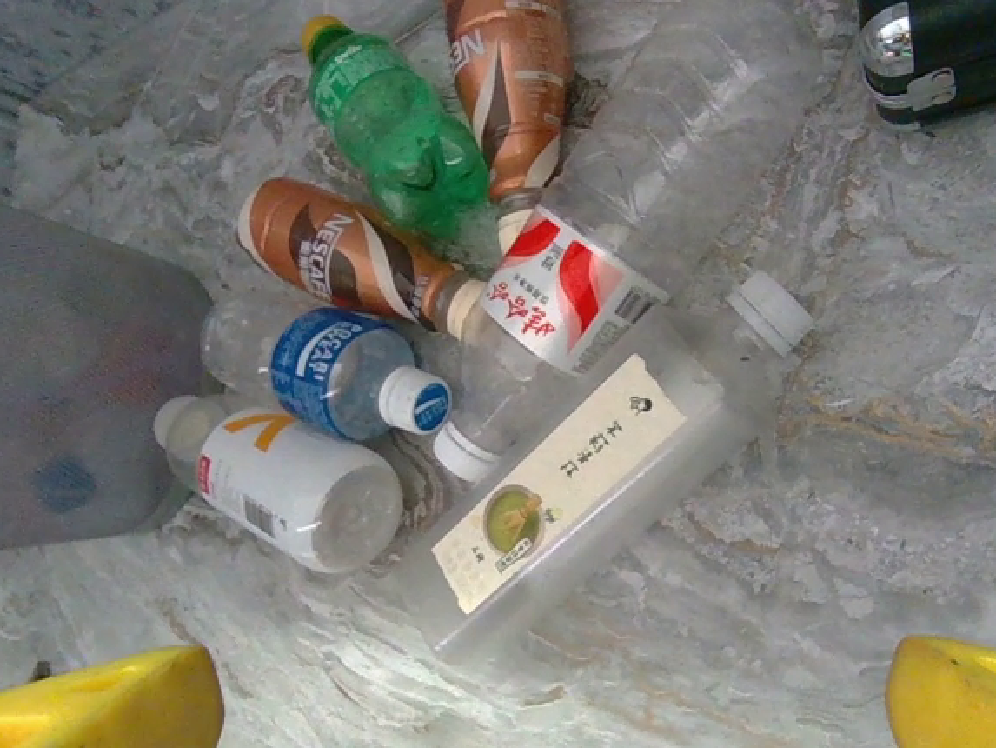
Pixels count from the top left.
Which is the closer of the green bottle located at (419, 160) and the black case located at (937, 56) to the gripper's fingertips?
the black case

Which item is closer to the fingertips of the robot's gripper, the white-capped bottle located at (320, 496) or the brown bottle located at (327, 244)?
the white-capped bottle

